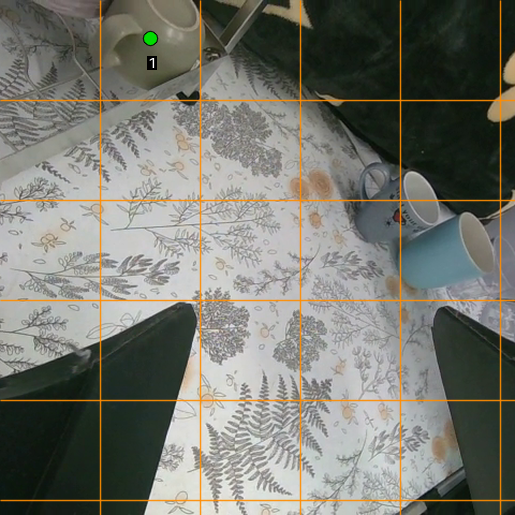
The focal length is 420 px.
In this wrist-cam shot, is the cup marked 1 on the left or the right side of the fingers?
left
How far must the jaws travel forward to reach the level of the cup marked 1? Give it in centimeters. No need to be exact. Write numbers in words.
twenty-one centimetres
